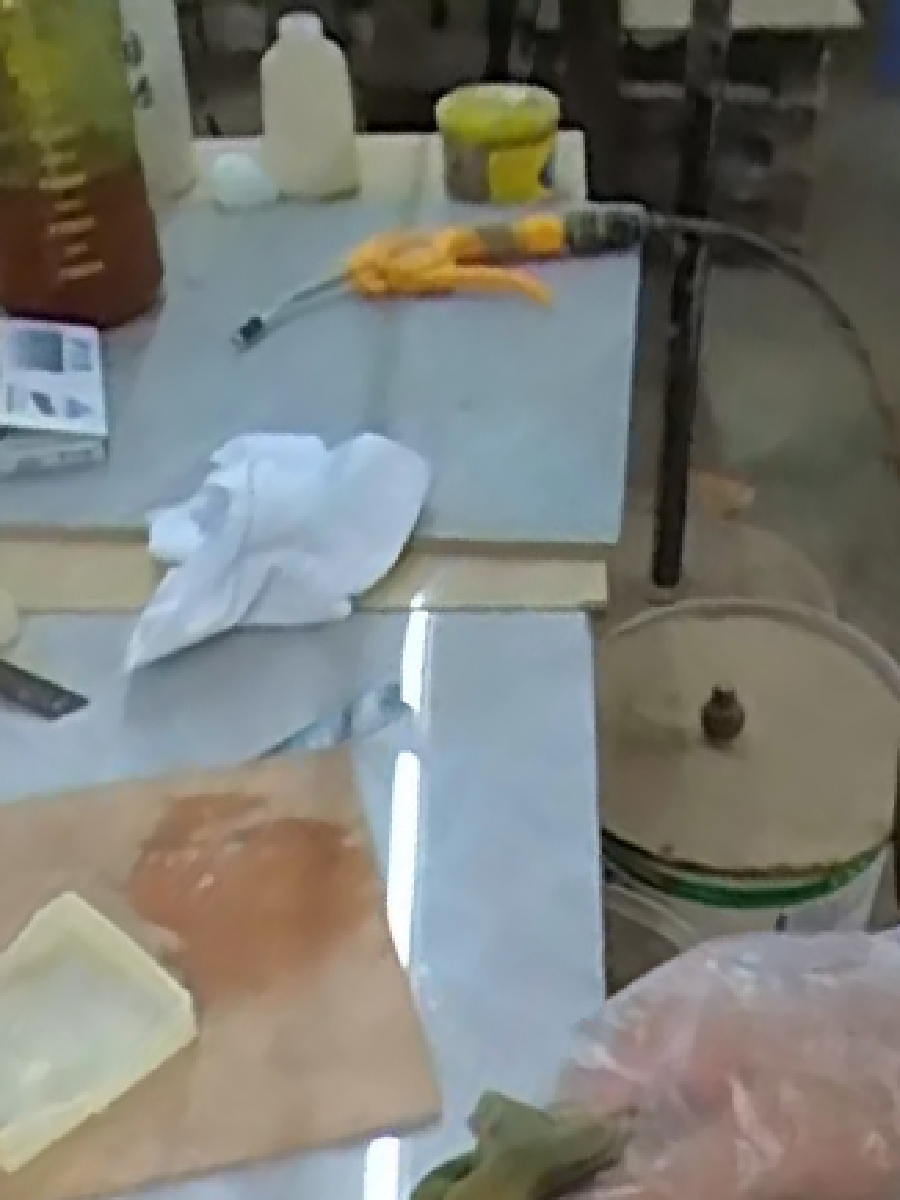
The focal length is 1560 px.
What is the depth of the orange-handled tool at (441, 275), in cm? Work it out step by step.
Opposite edges: (235, 345), (649, 215)
Physical span parallel to the image plane ~ 25.7 cm
Span in the image = sqrt((649 - 235)**2 + (345 - 215)**2) = 434 px
Depth = focal length * physical span / span in the image = 1560 * 25.7 / 434 = 92.4 cm
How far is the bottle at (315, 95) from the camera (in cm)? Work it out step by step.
Opposite edges: (300, 11), (314, 200)
Physical span parallel to the image plane ~ 12.5 cm
Span in the image = sqrt((314 - 300)**2 + (200 - 11)**2) = 190 px
Depth = focal length * physical span / span in the image = 1560 * 12.5 / 190 = 102.6 cm
